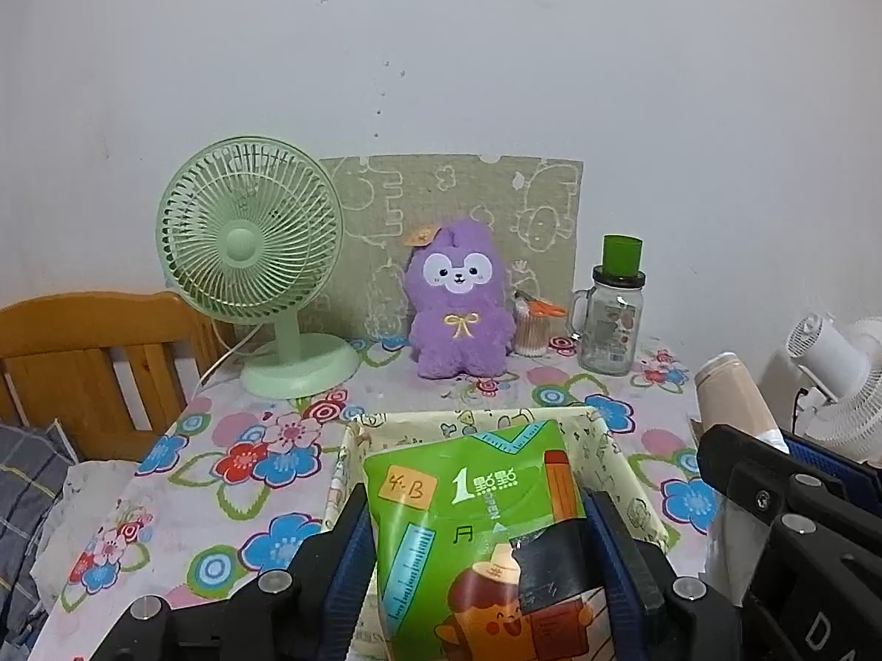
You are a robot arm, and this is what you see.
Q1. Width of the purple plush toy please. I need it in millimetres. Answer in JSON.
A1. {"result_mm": 121}

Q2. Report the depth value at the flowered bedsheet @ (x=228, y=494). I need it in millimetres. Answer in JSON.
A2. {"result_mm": 385}

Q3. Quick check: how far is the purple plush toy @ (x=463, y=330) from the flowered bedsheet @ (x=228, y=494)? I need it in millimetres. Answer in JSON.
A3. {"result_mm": 342}

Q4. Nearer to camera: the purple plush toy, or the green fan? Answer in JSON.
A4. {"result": "green fan"}

